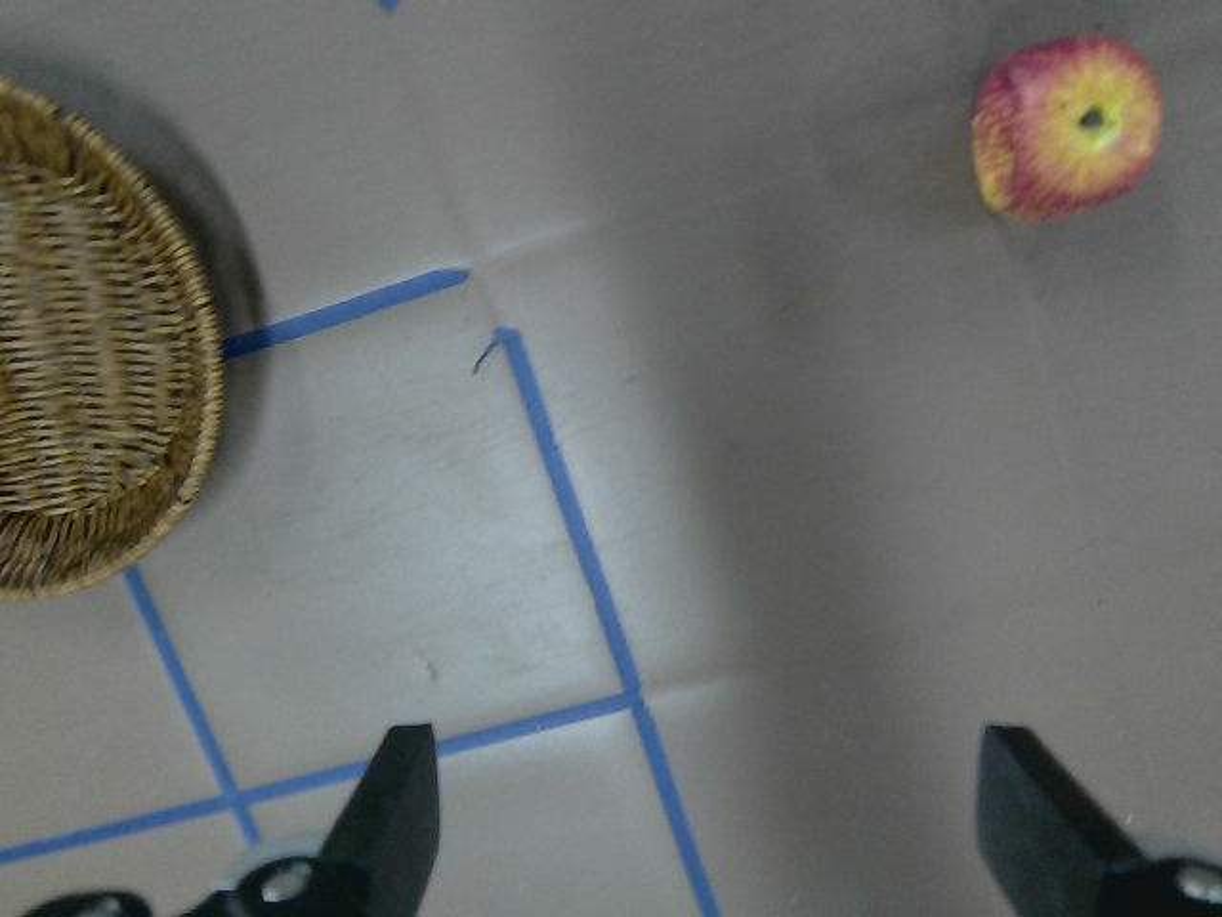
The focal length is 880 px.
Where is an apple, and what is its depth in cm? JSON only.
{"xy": [1066, 123], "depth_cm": 36.3}
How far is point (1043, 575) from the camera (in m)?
0.461
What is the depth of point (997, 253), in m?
0.431
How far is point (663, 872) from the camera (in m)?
0.511
